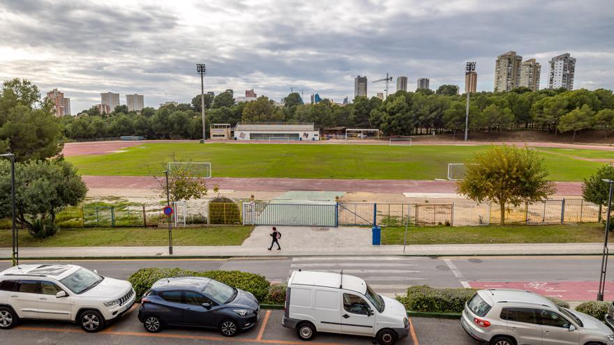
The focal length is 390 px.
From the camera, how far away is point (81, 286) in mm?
12625

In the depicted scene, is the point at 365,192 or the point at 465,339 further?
the point at 365,192

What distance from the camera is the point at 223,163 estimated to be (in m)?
65.8

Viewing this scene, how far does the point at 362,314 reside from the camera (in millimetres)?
11484

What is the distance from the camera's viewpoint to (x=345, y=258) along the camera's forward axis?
71.3ft

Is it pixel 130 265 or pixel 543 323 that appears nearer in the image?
pixel 543 323

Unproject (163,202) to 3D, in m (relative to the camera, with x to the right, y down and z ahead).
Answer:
(-12.80, 2.68, 35.03)

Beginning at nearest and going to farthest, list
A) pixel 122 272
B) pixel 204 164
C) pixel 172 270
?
pixel 172 270, pixel 122 272, pixel 204 164

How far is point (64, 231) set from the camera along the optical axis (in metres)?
28.0

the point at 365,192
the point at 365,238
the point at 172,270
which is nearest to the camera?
the point at 172,270

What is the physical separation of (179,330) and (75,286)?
12.1 ft

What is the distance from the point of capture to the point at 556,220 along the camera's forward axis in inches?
1166

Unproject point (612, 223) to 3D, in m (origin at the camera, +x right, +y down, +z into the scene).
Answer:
(19.96, 3.33, 25.66)

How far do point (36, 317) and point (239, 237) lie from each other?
14.0 metres

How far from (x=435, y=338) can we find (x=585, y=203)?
30231 millimetres

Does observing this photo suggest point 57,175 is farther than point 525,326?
Yes

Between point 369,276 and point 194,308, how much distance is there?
9491mm

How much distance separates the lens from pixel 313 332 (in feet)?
38.2

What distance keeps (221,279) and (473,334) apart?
8504mm

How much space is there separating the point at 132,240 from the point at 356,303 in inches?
738

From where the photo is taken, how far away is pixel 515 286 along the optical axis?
17.5 metres

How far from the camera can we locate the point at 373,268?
1995cm

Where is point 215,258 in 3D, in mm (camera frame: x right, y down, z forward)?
(-5063, 4811, 21812)
